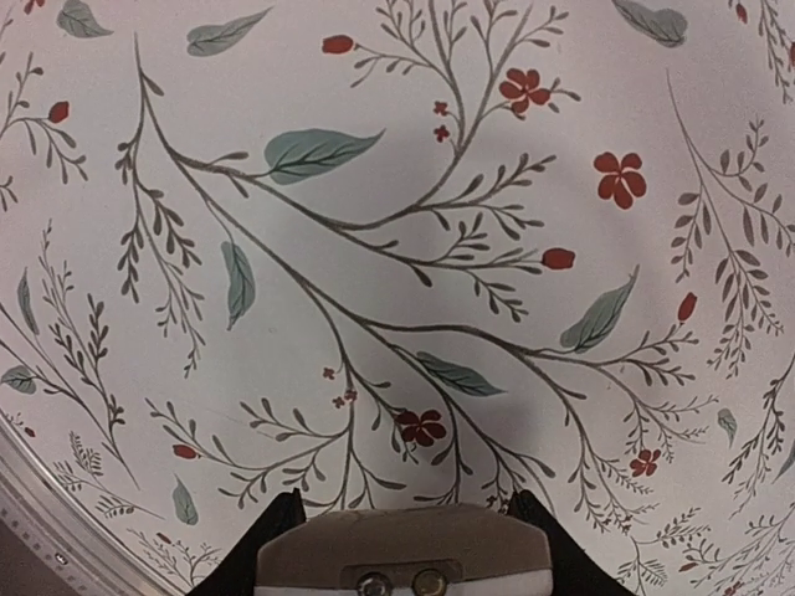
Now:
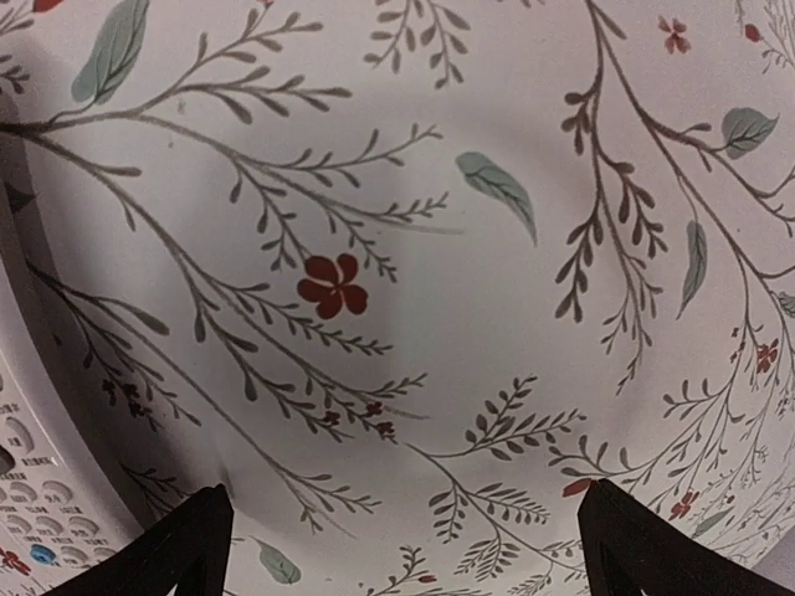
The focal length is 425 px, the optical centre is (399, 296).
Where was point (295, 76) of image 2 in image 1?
[677, 366]
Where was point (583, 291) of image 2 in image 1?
[737, 470]
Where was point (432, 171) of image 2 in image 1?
[707, 417]
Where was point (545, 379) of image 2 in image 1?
[703, 509]
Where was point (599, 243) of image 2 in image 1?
[753, 449]
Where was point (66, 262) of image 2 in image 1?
[509, 433]
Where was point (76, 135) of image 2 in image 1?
[553, 366]
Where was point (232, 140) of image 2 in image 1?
[638, 393]
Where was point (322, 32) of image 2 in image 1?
[696, 345]
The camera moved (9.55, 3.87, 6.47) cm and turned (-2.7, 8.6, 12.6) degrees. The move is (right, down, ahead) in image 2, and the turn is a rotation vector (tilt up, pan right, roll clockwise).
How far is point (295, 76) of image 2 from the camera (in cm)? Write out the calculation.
Same point in image 1: (677, 366)
Lens distortion: too large to triangulate
Depth ≈ 6.9 cm
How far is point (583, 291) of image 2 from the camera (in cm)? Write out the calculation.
Same point in image 1: (737, 470)
Lens distortion: too large to triangulate
Depth ≈ 9.4 cm
